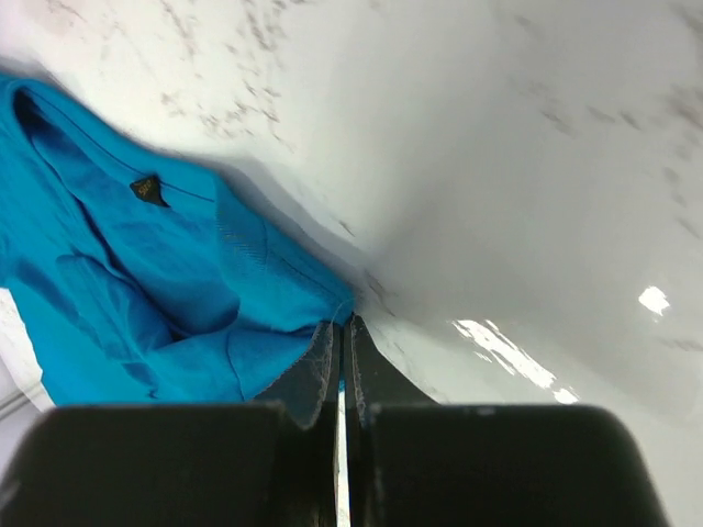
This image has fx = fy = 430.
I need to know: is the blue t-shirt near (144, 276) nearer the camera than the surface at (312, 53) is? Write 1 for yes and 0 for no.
0
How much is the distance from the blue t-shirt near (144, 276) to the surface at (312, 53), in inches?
5.9 in
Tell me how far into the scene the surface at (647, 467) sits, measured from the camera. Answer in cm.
12.0 cm
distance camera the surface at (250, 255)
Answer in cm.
15.9 cm
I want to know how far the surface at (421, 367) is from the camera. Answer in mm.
152 mm
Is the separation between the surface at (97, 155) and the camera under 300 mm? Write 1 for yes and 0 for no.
1
